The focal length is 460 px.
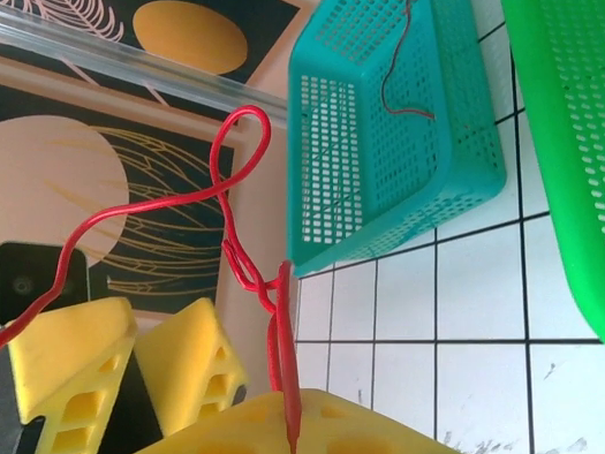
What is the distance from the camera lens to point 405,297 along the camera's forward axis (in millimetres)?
499

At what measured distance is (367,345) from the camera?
0.540 metres

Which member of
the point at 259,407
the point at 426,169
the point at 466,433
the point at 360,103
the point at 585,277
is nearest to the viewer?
the point at 259,407

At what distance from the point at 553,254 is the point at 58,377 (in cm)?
35.2

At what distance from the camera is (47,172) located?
67.4 cm

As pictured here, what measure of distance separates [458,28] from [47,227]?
1.962ft

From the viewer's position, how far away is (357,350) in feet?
1.819

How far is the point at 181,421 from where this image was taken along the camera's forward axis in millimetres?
163

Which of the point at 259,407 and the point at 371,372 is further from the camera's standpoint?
the point at 371,372

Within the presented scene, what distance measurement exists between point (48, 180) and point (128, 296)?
21.2cm

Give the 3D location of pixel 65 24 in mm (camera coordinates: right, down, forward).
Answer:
(-366, -311, 694)

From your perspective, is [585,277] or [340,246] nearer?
[585,277]

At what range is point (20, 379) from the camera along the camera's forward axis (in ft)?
0.402

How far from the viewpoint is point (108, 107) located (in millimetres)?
738

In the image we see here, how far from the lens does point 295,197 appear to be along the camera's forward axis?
562 mm

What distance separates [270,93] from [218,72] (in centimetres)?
10.5

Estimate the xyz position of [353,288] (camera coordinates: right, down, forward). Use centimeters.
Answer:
(6.5, 8.0, 59.2)
